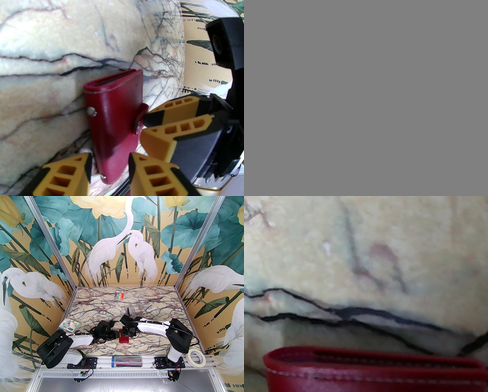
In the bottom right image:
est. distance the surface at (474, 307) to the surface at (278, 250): 2.7 inches
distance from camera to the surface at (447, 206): 3.3 inches
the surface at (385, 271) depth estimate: 3.7 inches
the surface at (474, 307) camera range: 3.3 inches
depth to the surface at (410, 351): 3.7 inches
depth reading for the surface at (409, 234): 3.5 inches
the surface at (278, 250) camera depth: 4.3 inches
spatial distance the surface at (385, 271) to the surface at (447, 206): 1.1 inches
